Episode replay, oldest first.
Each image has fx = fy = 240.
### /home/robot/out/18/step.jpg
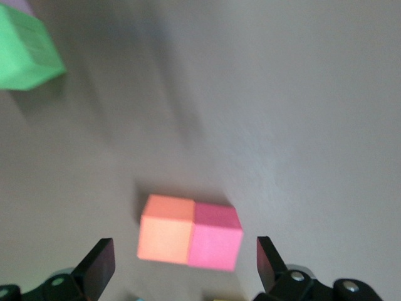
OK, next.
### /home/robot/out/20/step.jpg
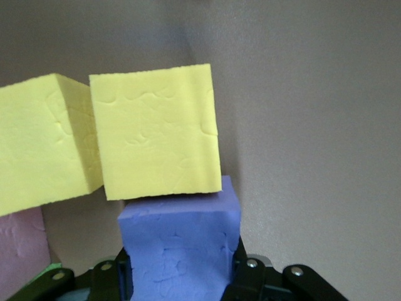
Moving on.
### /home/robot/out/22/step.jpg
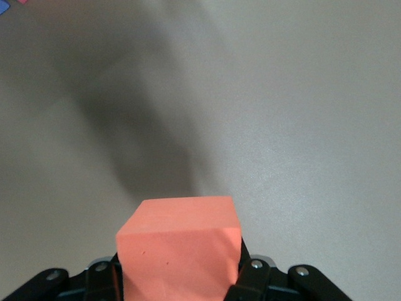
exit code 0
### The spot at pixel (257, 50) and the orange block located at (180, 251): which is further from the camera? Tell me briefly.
The spot at pixel (257, 50) is farther.

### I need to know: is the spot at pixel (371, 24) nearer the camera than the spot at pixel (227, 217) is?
no

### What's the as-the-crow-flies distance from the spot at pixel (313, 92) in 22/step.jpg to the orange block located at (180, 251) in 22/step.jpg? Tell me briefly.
~21.6cm

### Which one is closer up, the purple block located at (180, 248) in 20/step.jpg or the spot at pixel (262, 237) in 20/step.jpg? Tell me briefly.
The purple block located at (180, 248) in 20/step.jpg, I think.

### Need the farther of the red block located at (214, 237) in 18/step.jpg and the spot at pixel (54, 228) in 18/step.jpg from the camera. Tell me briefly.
The spot at pixel (54, 228) in 18/step.jpg is further away.

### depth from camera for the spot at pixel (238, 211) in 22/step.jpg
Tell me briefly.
Close to 26.3cm.

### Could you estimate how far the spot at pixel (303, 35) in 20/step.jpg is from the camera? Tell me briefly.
Approximately 17.5cm.

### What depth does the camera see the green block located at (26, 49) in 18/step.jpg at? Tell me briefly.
Around 24.1cm.

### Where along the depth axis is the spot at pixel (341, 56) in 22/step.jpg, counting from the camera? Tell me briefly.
It's roughly 24.9cm from the lens.

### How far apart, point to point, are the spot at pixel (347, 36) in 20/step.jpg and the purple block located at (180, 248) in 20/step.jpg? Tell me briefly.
I get 18.4cm.

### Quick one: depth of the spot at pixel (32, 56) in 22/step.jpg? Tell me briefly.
The depth is 26.3cm.

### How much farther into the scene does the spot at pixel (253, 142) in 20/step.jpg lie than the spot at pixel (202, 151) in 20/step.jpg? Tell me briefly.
Close to 5.9cm.

